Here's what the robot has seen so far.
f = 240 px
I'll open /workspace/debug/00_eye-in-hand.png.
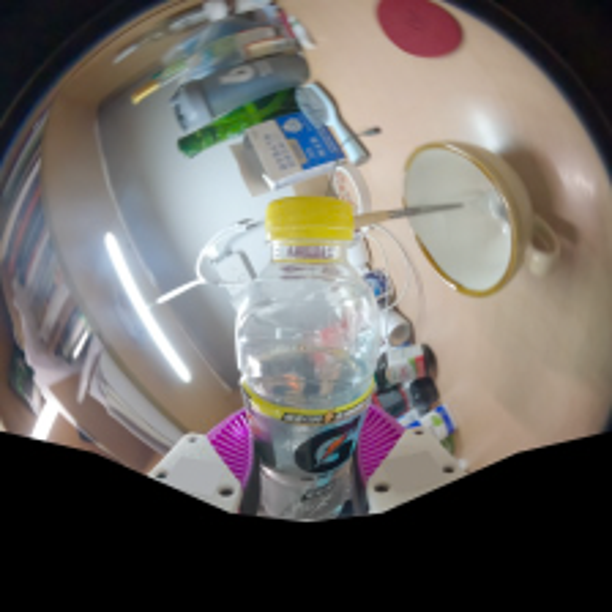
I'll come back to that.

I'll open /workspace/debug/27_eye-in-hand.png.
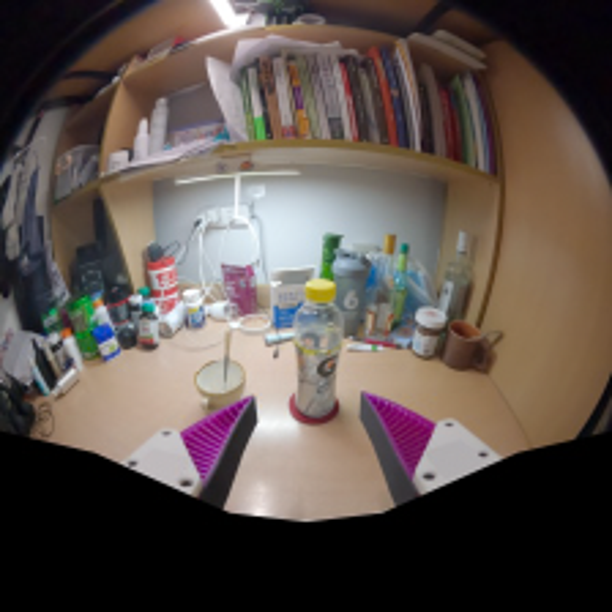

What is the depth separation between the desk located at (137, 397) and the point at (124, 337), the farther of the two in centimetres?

It's 14 centimetres deeper.

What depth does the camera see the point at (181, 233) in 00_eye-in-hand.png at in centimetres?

Roughly 57 centimetres.

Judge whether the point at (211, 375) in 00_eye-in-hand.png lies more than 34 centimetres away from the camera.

Yes

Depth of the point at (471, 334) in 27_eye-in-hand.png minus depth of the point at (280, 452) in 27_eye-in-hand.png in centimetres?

By about 20 centimetres.

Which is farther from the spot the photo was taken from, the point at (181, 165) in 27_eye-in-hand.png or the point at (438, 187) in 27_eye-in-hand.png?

The point at (438, 187) in 27_eye-in-hand.png, it's more distant.

